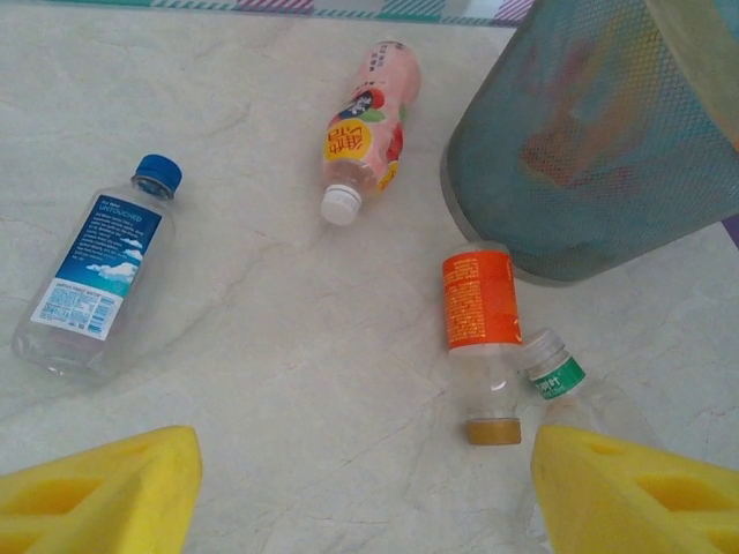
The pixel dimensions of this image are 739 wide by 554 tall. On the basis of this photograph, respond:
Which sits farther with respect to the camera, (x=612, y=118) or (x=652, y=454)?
(x=612, y=118)

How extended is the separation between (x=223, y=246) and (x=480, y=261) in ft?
0.679

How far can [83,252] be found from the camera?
27.7cm

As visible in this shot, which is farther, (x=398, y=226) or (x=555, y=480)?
(x=398, y=226)

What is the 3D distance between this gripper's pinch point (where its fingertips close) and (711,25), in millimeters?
246

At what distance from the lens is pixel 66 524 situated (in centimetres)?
5.7

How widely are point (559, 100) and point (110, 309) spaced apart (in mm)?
322

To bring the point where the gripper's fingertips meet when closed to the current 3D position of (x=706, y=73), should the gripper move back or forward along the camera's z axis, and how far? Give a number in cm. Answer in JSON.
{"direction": "forward", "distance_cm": 12.4}

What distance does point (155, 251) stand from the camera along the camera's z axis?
30.3cm

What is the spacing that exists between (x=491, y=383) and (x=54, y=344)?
291 millimetres

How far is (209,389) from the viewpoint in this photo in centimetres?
32.0

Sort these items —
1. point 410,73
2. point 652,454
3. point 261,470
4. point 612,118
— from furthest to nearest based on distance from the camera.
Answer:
point 410,73 > point 261,470 > point 612,118 > point 652,454

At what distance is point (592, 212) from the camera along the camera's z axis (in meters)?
0.340

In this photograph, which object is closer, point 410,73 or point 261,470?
point 261,470

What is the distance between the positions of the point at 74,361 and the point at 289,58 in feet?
1.171

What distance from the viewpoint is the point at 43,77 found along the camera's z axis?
0.374 metres

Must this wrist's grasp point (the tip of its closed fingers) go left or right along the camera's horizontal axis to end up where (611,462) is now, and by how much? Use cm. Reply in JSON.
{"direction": "right", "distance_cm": 3.9}

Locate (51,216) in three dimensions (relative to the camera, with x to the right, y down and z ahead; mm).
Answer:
(-231, -46, 333)

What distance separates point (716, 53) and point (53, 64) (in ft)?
1.534

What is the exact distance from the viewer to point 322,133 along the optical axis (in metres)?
0.442

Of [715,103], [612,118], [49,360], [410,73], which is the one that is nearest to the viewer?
[715,103]

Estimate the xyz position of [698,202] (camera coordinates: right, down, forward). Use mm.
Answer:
(228, -52, 305)

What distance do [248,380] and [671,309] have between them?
45.5 centimetres

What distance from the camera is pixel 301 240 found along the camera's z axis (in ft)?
1.275

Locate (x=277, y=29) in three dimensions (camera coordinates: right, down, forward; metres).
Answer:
(-0.091, -0.265, 0.479)

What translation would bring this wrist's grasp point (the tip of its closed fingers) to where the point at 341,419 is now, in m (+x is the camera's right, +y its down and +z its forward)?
(-0.017, 0.070, 0.247)

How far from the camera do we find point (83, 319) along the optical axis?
10.40 inches
